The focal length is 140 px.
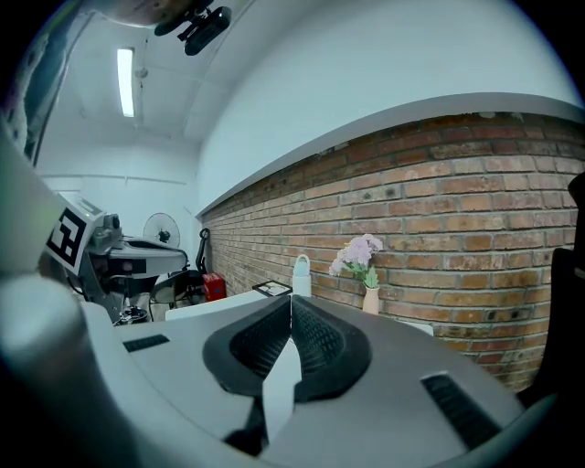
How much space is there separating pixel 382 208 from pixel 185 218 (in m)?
3.088

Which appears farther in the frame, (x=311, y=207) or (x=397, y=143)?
(x=311, y=207)

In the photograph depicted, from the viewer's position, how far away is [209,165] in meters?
1.631

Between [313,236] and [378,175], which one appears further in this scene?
[313,236]

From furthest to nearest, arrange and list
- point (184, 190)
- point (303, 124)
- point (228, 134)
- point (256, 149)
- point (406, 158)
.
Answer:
point (184, 190), point (228, 134), point (256, 149), point (303, 124), point (406, 158)

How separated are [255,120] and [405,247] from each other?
43.30 inches

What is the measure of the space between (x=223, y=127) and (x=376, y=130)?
1.699 m

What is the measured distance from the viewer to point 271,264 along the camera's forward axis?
86.9cm

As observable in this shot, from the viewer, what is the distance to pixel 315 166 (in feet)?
2.088

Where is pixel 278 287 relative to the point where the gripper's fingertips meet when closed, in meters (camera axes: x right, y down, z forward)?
(-0.075, 0.277, 0.632)

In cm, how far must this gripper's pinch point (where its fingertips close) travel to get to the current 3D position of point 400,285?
48.6

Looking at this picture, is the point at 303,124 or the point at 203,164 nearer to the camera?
the point at 303,124

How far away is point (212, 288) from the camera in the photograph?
142.6 centimetres

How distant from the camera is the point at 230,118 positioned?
1.181 m

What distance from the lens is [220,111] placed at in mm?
1577

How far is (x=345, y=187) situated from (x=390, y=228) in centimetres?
23.7

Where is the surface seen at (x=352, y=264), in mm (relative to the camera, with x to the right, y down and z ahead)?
(182, 111, 399)

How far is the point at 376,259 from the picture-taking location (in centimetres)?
44.9

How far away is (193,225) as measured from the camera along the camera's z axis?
242.4 cm

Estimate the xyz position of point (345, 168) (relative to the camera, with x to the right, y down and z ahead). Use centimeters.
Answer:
(22.0, -25.0, 53.0)

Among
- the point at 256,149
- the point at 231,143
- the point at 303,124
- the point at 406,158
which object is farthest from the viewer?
the point at 231,143

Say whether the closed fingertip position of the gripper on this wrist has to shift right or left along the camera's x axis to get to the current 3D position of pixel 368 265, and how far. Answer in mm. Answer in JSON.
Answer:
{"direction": "right", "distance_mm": 248}

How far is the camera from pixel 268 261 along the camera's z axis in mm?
887

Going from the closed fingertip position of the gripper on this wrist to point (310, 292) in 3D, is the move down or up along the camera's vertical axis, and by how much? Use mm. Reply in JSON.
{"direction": "down", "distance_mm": 235}

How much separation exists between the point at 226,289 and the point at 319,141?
171.5 cm

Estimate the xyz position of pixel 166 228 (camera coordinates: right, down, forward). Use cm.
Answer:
(-211.8, -0.8, 185.5)

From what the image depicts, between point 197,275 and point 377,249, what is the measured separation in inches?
88.52
